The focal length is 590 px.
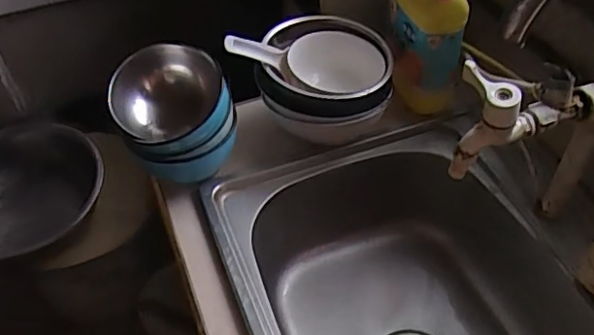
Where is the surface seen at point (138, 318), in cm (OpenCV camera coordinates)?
(-37.9, 36.3, 142.6)

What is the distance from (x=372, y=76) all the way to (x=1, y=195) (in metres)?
1.026

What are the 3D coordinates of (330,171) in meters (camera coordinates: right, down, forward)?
(0.046, 0.005, 0.796)

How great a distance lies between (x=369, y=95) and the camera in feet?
2.429

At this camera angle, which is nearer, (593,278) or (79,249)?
(593,278)

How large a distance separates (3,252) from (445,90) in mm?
1024

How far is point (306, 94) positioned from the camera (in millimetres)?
732

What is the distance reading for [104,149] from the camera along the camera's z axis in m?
1.620

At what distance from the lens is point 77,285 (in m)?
1.413

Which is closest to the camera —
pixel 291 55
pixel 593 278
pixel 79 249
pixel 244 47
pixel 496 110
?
pixel 496 110

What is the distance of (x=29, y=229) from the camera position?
1.391m

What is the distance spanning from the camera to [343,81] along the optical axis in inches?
32.75

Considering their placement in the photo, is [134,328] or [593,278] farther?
[134,328]

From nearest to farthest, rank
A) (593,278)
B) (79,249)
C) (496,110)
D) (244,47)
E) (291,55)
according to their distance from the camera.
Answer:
(496,110) < (593,278) < (244,47) < (291,55) < (79,249)

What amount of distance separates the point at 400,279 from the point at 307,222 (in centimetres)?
16.4

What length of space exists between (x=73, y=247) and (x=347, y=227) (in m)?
0.818

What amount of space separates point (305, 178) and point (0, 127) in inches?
40.81

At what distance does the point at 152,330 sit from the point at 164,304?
0.244 ft

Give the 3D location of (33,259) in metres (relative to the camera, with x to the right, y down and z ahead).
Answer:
(-0.610, 0.214, 1.391)

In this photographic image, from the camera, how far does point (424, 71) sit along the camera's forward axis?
82.2 cm

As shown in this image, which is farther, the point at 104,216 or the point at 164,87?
the point at 104,216

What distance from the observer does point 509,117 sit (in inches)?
20.20

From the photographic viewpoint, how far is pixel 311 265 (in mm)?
857
